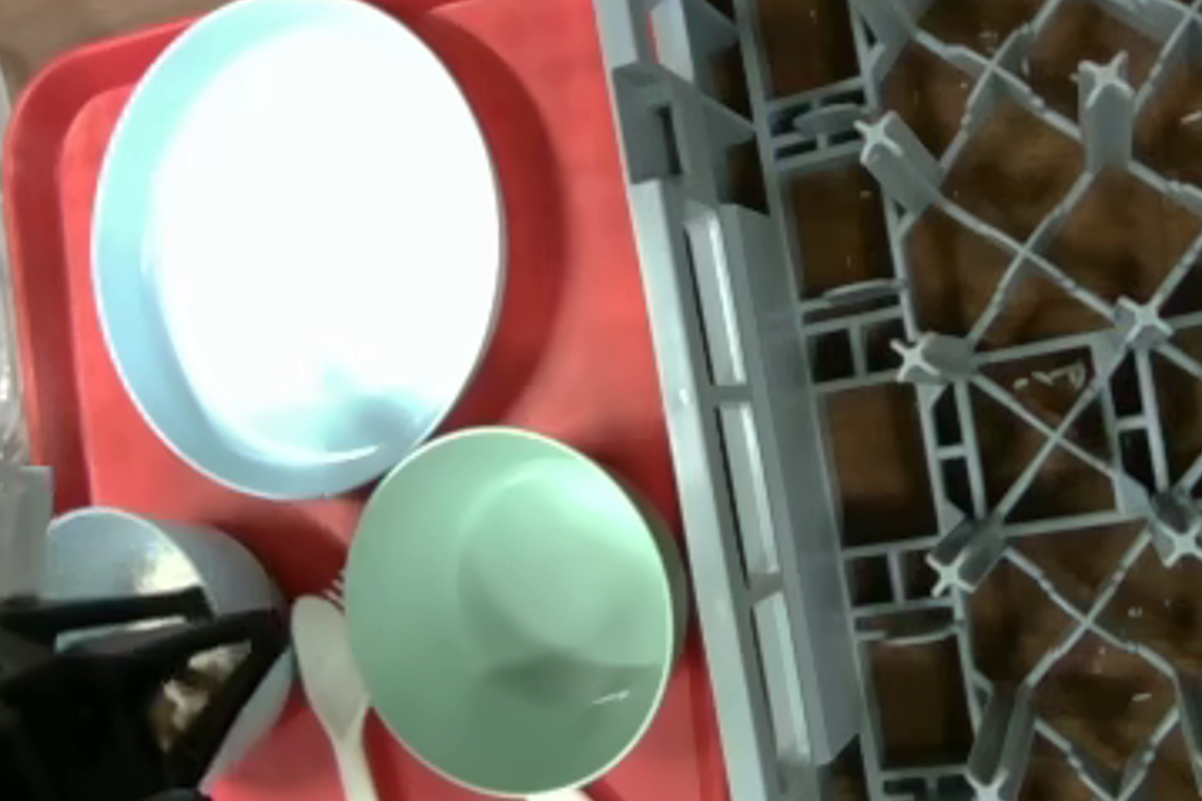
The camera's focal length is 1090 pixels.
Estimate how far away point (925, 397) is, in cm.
33.5
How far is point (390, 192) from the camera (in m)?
0.401
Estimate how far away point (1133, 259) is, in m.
0.320
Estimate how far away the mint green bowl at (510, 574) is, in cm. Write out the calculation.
Physical span: about 11.2 cm
Edge pixels: (392, 731), (629, 494)
Span in pixels = sqrt((629 - 392)^2 + (731 - 494)^2) = 335 px
Depth = focal length * physical span / span in pixels = 1090 * 11.2 / 335 = 36.4 cm
